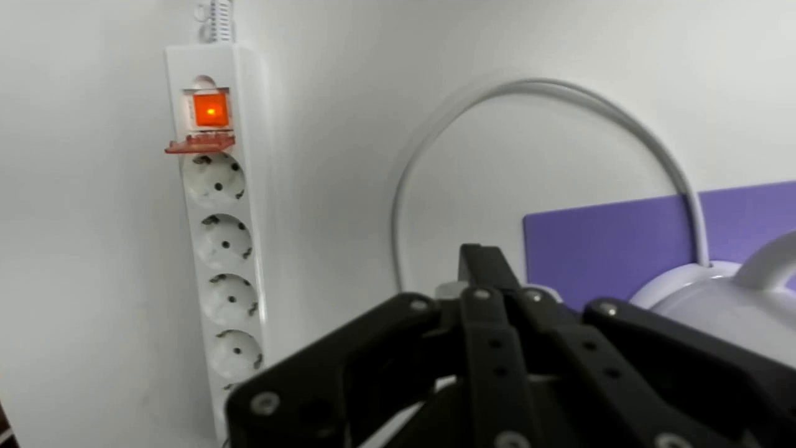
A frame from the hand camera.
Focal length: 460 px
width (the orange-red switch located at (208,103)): 2 cm
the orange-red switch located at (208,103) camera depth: 29 cm
